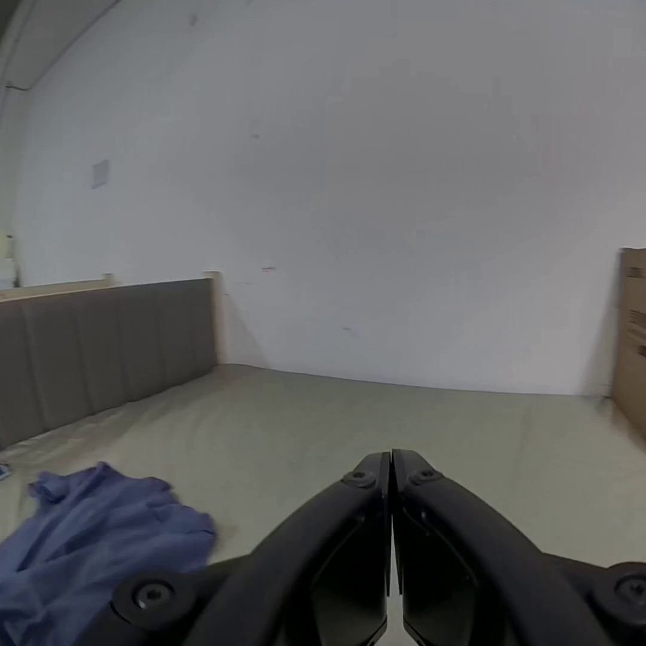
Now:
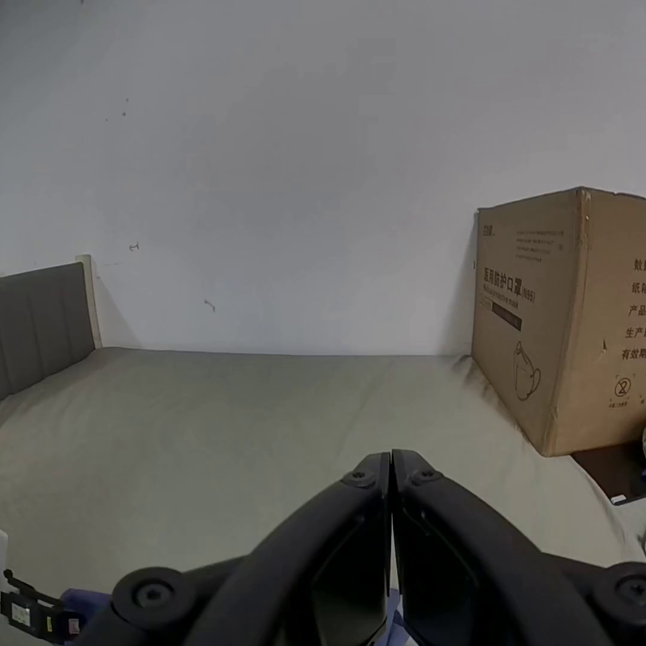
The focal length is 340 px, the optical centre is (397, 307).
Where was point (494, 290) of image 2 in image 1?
[643, 334]
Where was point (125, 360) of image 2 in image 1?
[254, 378]
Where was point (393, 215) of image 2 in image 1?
[543, 253]
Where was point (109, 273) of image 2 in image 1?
[240, 291]
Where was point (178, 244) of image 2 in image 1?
[319, 269]
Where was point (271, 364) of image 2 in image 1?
[414, 396]
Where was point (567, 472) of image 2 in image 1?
out of view
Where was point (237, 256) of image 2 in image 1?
[382, 286]
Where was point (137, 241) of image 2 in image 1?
[273, 263]
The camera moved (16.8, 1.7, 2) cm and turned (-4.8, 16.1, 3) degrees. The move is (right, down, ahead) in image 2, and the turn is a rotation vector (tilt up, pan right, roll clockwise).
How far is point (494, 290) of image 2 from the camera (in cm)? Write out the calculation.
In image 1: (643, 334)
Lens distortion: too large to triangulate
Depth by eye ≈ 93.2 cm
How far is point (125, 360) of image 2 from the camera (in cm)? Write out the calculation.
In image 1: (254, 378)
Lens distortion: too large to triangulate
Depth by eye ≈ 94.6 cm
